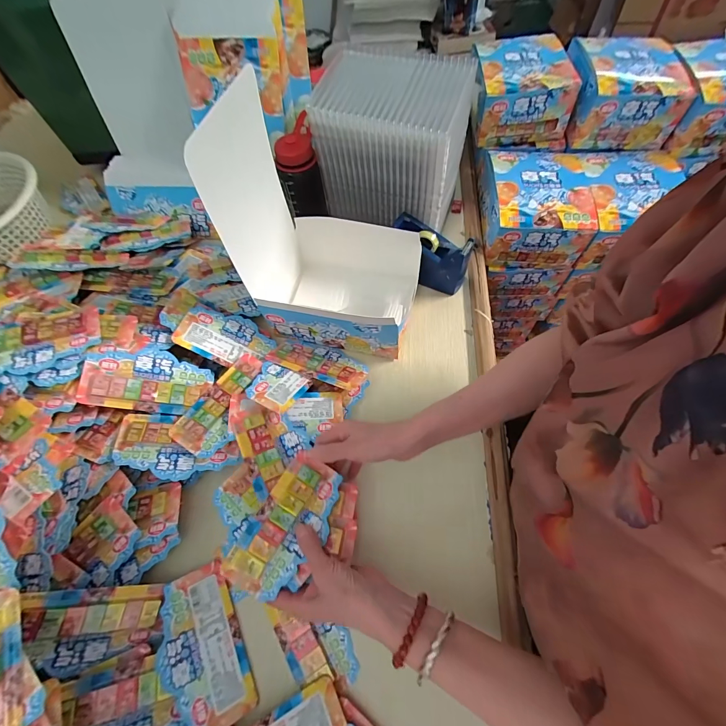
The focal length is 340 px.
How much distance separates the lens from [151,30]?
53.2cm

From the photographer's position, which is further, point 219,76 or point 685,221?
point 219,76

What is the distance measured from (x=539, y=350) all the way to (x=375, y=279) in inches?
12.48

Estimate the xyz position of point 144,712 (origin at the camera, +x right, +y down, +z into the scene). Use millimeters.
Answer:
(-216, 346, 341)

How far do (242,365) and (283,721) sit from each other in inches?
15.17

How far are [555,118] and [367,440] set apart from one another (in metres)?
0.644

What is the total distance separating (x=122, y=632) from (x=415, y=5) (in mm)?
2186

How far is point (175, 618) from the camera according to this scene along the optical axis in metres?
0.378

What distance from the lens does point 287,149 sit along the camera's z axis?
0.496m

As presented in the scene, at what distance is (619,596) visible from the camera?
0.205 meters

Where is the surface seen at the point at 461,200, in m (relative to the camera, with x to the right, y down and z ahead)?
(0.185, -0.305, 0.648)

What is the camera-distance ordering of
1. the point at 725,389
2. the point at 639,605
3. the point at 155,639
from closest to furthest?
the point at 725,389 → the point at 639,605 → the point at 155,639

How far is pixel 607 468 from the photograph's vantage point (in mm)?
211

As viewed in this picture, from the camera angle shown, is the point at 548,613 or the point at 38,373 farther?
the point at 38,373

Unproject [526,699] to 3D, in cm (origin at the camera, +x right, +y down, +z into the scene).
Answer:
(12.5, 25.8, 26.4)

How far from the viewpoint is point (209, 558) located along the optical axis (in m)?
0.441

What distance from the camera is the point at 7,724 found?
0.873 feet

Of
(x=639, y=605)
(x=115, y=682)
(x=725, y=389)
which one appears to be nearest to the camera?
(x=725, y=389)

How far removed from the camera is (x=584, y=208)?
54.7 cm

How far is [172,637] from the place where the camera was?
36.9cm

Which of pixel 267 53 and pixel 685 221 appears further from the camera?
pixel 267 53

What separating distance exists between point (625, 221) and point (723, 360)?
49.7 centimetres

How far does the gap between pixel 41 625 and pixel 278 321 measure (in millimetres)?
401
